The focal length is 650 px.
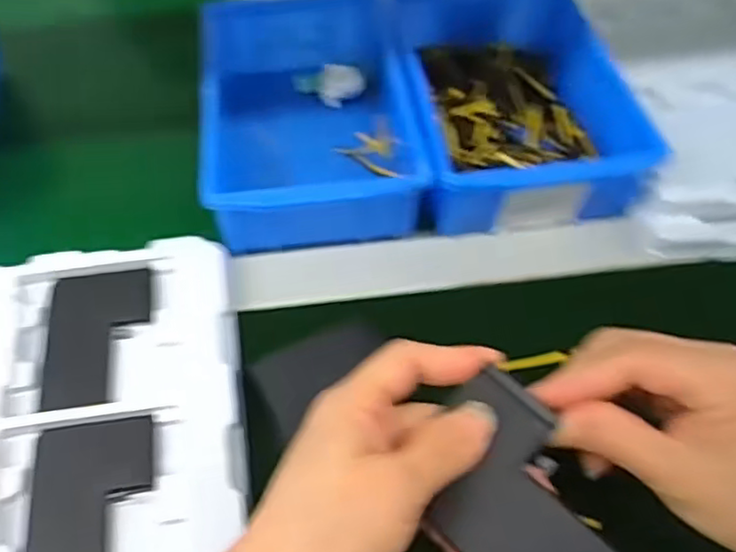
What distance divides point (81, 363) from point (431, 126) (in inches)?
10.05

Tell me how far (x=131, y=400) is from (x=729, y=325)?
45.2cm

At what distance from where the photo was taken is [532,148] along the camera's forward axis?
48.0cm

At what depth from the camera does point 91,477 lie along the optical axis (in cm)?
32.5

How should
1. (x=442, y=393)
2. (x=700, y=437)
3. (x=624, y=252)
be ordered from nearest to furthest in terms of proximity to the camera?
(x=700, y=437)
(x=442, y=393)
(x=624, y=252)

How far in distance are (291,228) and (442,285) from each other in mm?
104

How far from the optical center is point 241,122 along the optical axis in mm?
510

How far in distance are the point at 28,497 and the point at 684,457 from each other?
29.8cm

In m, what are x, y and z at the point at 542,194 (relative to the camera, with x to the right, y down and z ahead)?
(0.104, -0.050, 0.416)

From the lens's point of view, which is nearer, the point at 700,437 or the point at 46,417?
the point at 700,437

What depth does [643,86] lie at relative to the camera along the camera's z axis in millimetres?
514

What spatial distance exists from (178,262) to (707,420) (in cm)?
28.4

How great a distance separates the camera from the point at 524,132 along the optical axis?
1.612 ft

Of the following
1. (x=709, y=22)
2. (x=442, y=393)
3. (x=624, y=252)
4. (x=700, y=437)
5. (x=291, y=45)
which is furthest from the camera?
(x=709, y=22)

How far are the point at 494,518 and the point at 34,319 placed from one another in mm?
280

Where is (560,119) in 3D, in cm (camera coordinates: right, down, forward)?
(13.9, -11.6, 50.2)

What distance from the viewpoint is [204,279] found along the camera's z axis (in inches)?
15.20

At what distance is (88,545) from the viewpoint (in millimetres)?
309

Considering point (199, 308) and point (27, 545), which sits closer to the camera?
point (27, 545)

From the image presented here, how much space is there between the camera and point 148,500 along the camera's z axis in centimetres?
32.1

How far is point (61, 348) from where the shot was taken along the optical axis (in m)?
0.364

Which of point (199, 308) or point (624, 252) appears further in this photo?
point (624, 252)

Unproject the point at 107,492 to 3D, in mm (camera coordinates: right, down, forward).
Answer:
(-134, 111, 322)
